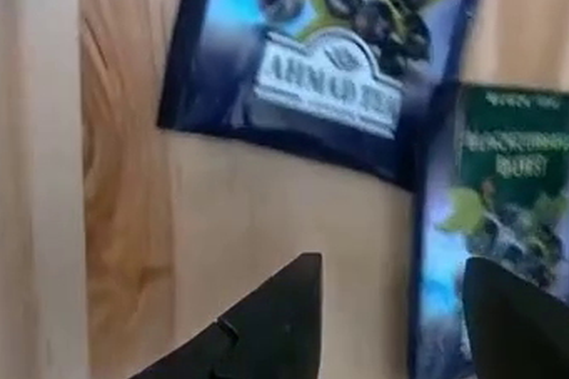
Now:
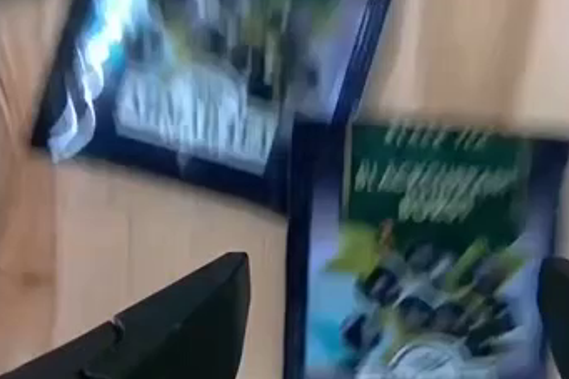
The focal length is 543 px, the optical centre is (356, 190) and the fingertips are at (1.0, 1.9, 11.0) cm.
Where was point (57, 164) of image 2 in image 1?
[169, 135]
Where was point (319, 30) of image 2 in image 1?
out of view
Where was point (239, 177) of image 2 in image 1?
[375, 143]
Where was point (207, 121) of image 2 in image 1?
[344, 85]
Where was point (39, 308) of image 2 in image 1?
[156, 306]
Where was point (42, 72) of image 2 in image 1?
[161, 26]
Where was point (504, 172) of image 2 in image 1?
[564, 130]
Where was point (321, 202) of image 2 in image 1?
[440, 163]
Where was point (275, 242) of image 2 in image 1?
[399, 206]
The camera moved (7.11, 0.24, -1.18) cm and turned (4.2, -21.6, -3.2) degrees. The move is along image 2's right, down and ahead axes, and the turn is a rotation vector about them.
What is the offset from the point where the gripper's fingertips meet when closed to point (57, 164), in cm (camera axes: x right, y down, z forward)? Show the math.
In image 1: (169, 135)
Lens distortion: small
Corrected for the turn = (169, 135) rotated by (-4.2, 21.6, 3.2) degrees = (383, 173)
Shift in x = 383 - 57 = 326 px
Pixels from centre = 383 - 356 = 27 px
Depth = (focal length × move right - pixels from centre × move ahead) / shift = (543 × 7.11 - 27 × (-1.18)) / 326 = (3860.73 - (-31.86)) / 326 = 3892.59 / 326 = 11.9 cm
Right of the camera = (x - centre x) × depth / focal length = (57 - 356) × 11.9 / 543 = -6.6 cm
Down from the camera = (y - centre y) × depth / focal length = (164 - 190) × 11.9 / 543 = -0.6 cm
From the fingertips = (right, down, depth) - fingertips = (-6.6, -0.6, 11.9) - (1.0, 1.9, 11.0) = (-7.6, -2.5, 0.9) cm
Would the fingertips close on that exact spot? no
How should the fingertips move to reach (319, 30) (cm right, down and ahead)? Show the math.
In image 1: out of view, so can't triangulate
Depth ≈ 12.1 cm
Right of the camera = (x - centre x) × depth / focal length = (319 - 356) × 12.1 / 543 = -0.8 cm
Down from the camera = (y - centre y) × depth / focal length = (30 - 190) × 12.1 / 543 = -3.6 cm
From the fingertips = (right, down, depth) - fingertips = (-0.8, -3.6, 12.1) - (1.0, 1.9, 11.0) = (-1.8, -5.5, 1.1) cm
Would the fingertips close on that exact spot? no
